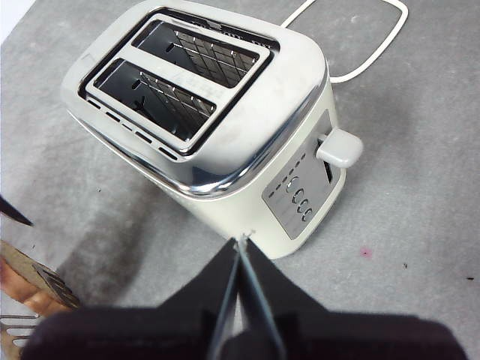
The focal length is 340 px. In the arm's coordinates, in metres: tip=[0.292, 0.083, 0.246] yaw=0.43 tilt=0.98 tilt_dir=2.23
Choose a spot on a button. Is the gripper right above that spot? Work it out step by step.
Button: at (293, 184)
Where the gripper would land: (322, 333)
Offset right in the image ≈ 0.004 m
Offset up in the image ≈ 0.088 m
Image right, in the arm's axes = (cos(yaw), sin(yaw)) = (cos(0.43), sin(0.43)) = (0.909, 0.417)
Image up, in the arm's axes = (-sin(yaw), cos(yaw)) = (-0.417, 0.909)
Move = offset right × image right + offset up × image up = 0.004 × (0.909, 0.417) + 0.088 × (-0.417, 0.909) = (-0.033, 0.082) m
Goal = tip + move = (0.292, 0.083) + (-0.033, 0.082) = (0.259, 0.165) m
Length of the move = √((-0.033)² + 0.082²) = 0.088 m
Lined up (within 0.02 m)? 0.088 ≥ 0.02, so no
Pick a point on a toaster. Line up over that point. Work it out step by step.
Toaster: at (224, 112)
Where the gripper would land: (322, 333)
Offset right in the image ≈ -0.031 m
Offset up in the image ≈ 0.121 m
Image right, in the arm's axes = (cos(yaw), sin(yaw)) = (cos(0.43), sin(0.43)) = (0.909, 0.417)
Image up, in the arm's axes = (-sin(yaw), cos(yaw)) = (-0.417, 0.909)
Move = offset right × image right + offset up × image up = -0.031 × (0.909, 0.417) + 0.121 × (-0.417, 0.909) = (-0.079, 0.097) m
Goal = tip + move = (0.292, 0.083) + (-0.079, 0.097) = (0.213, 0.180) m
Length of the move = √((-0.079)² + 0.097²) = 0.125 m
Lined up already (within 0.02 m)? 0.125 ≥ 0.02, so no
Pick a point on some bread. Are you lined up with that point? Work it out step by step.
Bread: at (22, 282)
Where the gripper would land: (322, 333)
Offset right in the image ≈ -0.249 m
Offset up in the image ≈ 0.035 m
Image right, in the arm's axes = (cos(yaw), sin(yaw)) = (cos(0.43), sin(0.43)) = (0.909, 0.417)
Image up, in the arm's axes = (-sin(yaw), cos(yaw)) = (-0.417, 0.909)
Move = offset right × image right + offset up × image up = -0.249 × (0.909, 0.417) + 0.035 × (-0.417, 0.909) = (-0.241, -0.072) m
Goal = tip + move = (0.292, 0.083) + (-0.241, -0.072) = (0.051, 0.011) m
Length of the move = √((-0.241)² + (-0.072)²) = 0.252 m
Lined up (within 0.02 m)? 0.252 ≥ 0.02, so no
